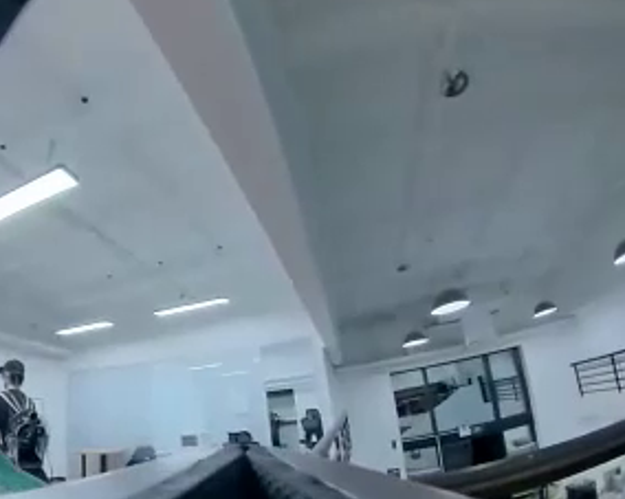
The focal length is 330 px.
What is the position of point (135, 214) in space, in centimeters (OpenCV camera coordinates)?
(-205.6, -45.0, 354.7)

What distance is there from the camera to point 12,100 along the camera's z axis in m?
1.91

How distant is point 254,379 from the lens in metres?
4.87

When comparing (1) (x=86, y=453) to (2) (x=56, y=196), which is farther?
(1) (x=86, y=453)

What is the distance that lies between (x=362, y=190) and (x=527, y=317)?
5.03 metres

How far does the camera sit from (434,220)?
454.8 centimetres

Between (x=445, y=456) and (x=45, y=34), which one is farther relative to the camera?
(x=445, y=456)

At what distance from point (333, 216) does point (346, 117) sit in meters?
1.40

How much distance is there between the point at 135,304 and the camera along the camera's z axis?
547.1 cm

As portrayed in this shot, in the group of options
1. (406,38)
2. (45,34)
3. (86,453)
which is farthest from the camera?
(86,453)

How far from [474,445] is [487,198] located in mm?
5031

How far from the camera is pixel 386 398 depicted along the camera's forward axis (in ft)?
21.01

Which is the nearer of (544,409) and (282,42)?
(282,42)

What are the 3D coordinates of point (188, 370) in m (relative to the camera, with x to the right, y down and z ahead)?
(-2.042, 2.018, 5.025)

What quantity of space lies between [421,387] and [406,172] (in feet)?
16.16

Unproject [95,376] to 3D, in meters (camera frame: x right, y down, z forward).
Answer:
(-4.003, 2.360, 5.074)

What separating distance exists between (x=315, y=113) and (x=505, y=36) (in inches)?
67.55

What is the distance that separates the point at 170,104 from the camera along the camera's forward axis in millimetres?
2520

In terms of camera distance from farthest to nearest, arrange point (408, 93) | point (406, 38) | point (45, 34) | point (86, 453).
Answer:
point (86, 453), point (408, 93), point (406, 38), point (45, 34)

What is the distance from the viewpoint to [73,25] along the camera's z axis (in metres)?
1.69

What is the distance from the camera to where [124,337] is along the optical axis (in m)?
5.47

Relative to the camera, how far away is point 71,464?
422.8cm

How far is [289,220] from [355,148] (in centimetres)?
183.4
